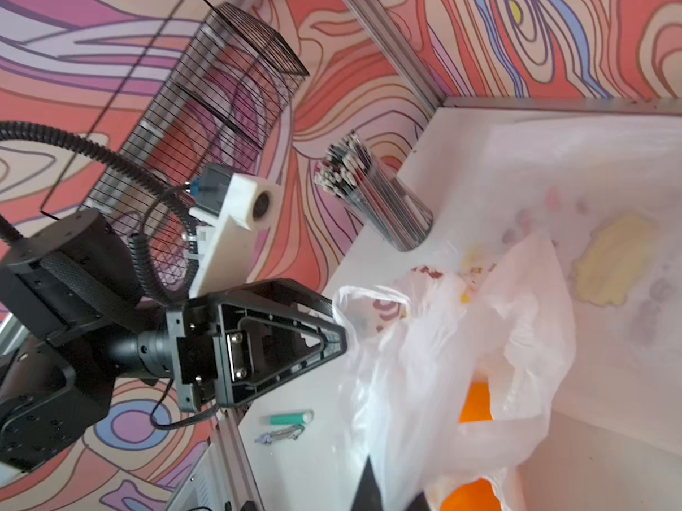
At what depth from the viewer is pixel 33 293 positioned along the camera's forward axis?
0.267 m

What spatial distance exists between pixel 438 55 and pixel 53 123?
1.973ft

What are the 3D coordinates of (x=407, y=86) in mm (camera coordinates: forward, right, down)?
(761, 140, -323)

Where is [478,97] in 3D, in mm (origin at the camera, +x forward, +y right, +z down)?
(688, 263, -279)

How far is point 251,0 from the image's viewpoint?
596 mm

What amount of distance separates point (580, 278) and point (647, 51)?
26.3 cm

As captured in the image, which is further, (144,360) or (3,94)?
(3,94)

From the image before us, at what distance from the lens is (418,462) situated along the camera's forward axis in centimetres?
8.1

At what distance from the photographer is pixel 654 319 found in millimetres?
322

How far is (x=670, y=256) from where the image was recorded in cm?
33.4

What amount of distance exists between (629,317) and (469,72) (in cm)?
48.6

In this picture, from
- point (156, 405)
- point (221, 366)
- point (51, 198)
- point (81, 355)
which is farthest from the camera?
point (156, 405)

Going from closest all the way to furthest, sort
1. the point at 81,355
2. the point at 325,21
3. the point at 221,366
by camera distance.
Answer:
the point at 221,366 < the point at 81,355 < the point at 325,21

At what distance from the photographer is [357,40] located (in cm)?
69.7

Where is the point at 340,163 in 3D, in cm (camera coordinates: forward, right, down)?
(56.1, 0.3, -12.6)

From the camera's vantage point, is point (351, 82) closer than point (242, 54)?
No

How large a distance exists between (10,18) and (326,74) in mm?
419

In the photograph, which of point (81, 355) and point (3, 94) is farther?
point (3, 94)

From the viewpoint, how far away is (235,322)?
249 mm

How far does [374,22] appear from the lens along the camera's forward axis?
0.681 metres

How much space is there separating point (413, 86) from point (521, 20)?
0.287 meters

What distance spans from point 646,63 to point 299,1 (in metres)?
0.521

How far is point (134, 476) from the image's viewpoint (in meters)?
0.771
